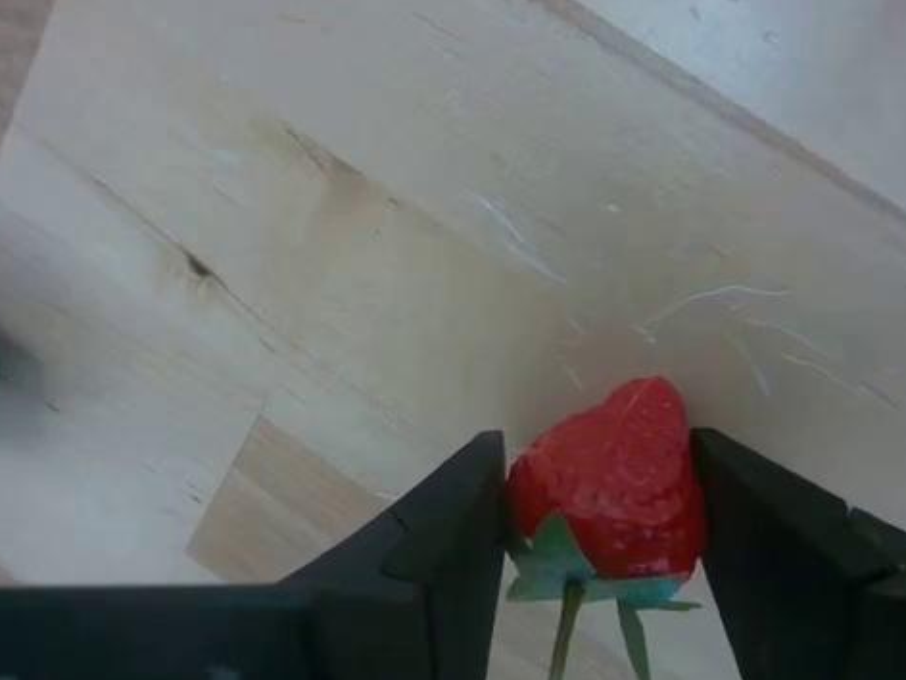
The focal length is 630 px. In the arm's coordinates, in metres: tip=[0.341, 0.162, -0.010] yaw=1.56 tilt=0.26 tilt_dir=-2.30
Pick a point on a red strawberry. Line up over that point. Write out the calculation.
Red strawberry: pixel (607, 477)
Spot straight below the gripper: (597, 451)
Offset right in the picture ≈ 0.003 m
Offset up in the picture ≈ 0.003 m
Picture right, in the arm's axes = (cos(yaw), sin(yaw)) = (cos(1.56), sin(1.56)) = (0.011, 1.000)
Picture up, in the arm's axes = (-sin(yaw), cos(yaw)) = (-1.000, 0.011)
Move = offset right × picture right + offset up × picture up = 0.003 × (0.011, 1.000) + 0.003 × (-1.000, 0.011) = (-0.003, 0.003) m
Target = tip + move = (0.341, 0.162) + (-0.003, 0.003) = (0.338, 0.165) m
Length of the move = √((-0.003)² + 0.003²) = 0.004 m
Lined up already (within 0.02 m)? 0.004 < 0.02, so yes
